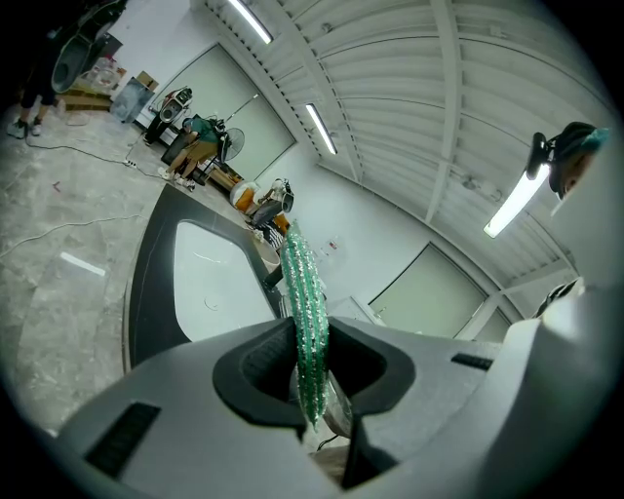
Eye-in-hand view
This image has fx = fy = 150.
Which has the lower depth value, pixel column 325, row 249 or pixel column 231, row 262?
A) pixel column 231, row 262
B) pixel column 325, row 249
-> A)
does pixel column 348, row 206 sit closer to the lens than pixel column 347, row 114 does
A) Yes
B) No
-> B)
How far away does pixel column 431, row 143 sit from the point where this was shot?
A) 252 cm
B) 134 cm
-> B)
Which is the more faraway one, pixel column 317, row 339 or pixel column 279, row 228?
A) pixel column 279, row 228
B) pixel column 317, row 339
-> A)
Estimate how far pixel column 231, row 262 lies from pixel column 317, row 339 in the physical scene.
A) 10 cm
B) 52 cm
C) 30 cm
D) 17 cm
-> B)
